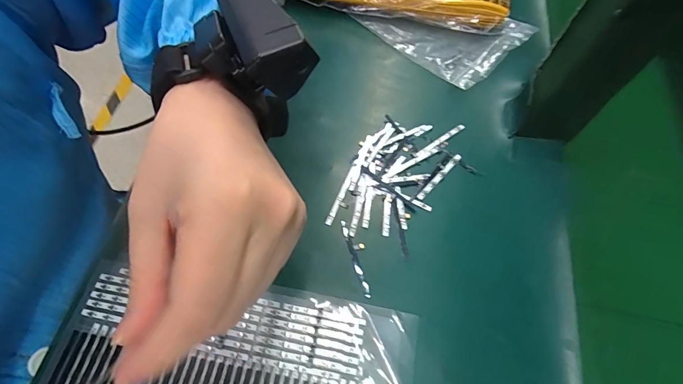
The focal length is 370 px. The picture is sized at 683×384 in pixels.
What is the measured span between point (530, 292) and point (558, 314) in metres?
0.023

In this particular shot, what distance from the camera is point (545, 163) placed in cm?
32.7

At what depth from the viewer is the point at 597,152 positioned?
0.331 m

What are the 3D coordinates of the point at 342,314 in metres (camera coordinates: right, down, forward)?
(0.000, 0.088, 0.267)

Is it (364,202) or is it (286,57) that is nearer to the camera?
(286,57)

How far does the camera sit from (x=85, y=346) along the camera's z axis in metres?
0.252

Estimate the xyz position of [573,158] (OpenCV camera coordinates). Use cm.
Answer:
(20.7, -3.0, 33.2)

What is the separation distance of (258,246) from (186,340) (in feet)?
0.132

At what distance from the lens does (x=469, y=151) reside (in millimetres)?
337

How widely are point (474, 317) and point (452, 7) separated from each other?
0.318m

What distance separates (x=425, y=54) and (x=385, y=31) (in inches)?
2.11

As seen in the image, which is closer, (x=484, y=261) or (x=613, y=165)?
(x=484, y=261)

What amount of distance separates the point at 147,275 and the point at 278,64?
107 millimetres

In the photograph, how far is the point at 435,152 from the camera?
336 mm

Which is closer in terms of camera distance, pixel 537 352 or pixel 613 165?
pixel 537 352

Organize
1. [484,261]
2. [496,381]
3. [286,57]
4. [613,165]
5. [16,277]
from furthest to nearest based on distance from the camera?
[613,165] > [484,261] > [496,381] > [16,277] > [286,57]

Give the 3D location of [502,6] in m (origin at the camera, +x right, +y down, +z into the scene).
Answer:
(0.168, -0.194, 0.390)

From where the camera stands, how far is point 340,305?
27.0 cm

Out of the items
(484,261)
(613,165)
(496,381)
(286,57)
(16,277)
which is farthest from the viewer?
(613,165)

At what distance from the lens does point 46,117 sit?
0.719 feet

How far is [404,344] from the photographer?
0.262 m

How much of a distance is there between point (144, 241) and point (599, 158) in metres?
0.365

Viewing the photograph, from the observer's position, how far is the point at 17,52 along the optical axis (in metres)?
0.196
